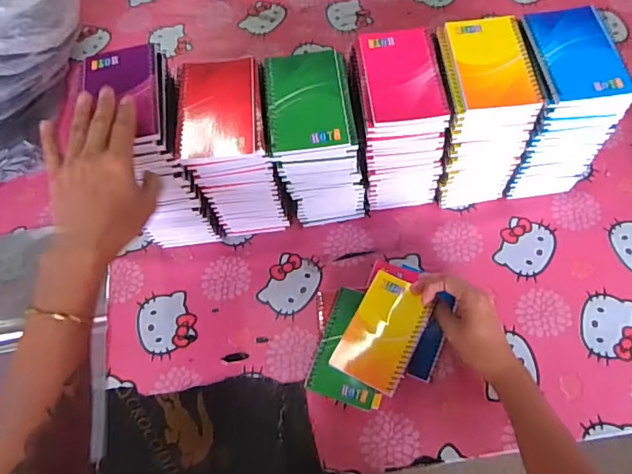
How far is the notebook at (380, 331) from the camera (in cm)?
58.7
